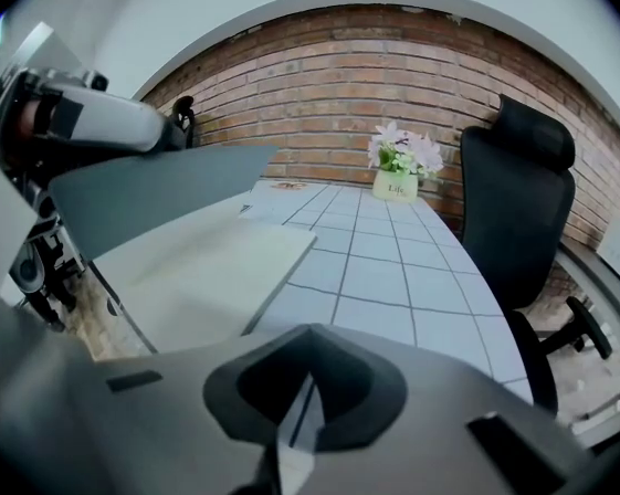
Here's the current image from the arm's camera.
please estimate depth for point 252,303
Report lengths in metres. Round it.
0.14
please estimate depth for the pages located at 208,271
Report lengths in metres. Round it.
0.17
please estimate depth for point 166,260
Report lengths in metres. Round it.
0.18
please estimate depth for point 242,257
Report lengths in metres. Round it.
0.19
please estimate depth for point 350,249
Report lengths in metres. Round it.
0.22
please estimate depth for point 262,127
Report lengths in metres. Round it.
0.59
